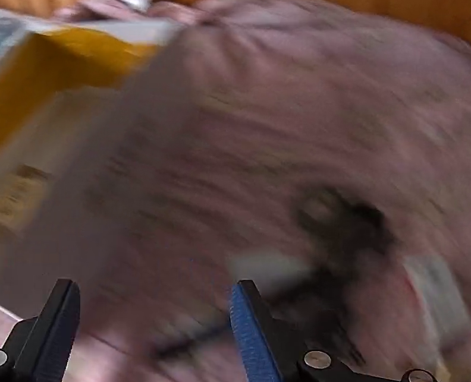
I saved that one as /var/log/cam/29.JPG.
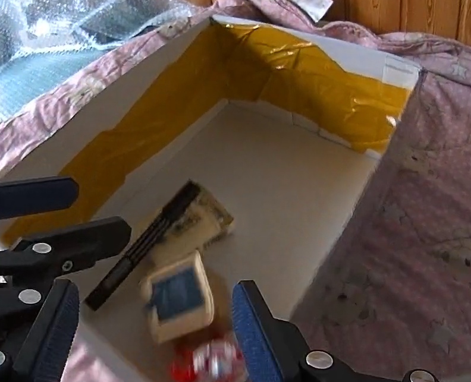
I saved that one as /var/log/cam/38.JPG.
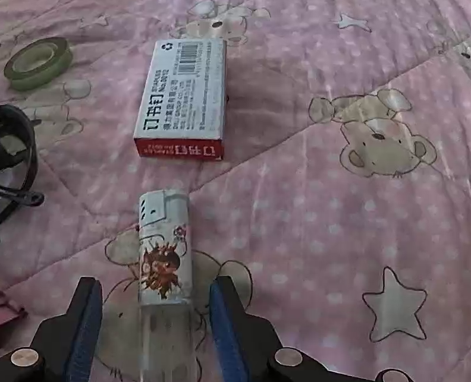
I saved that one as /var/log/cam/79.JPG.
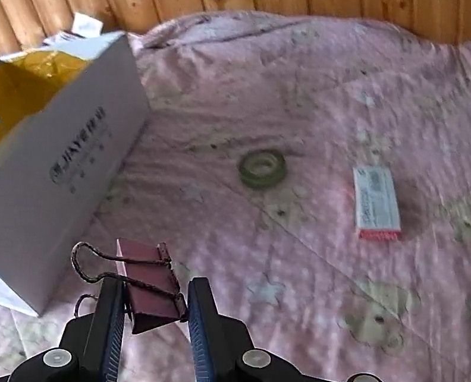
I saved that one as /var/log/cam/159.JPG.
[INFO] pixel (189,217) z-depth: 0.34 metres.
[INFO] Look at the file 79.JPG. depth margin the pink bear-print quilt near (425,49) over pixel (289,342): 0.09 metres.
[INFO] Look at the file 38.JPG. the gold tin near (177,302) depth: 0.23 metres.
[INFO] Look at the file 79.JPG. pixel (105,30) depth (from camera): 0.23 metres.
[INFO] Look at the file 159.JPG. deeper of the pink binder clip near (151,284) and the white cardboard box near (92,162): The white cardboard box.
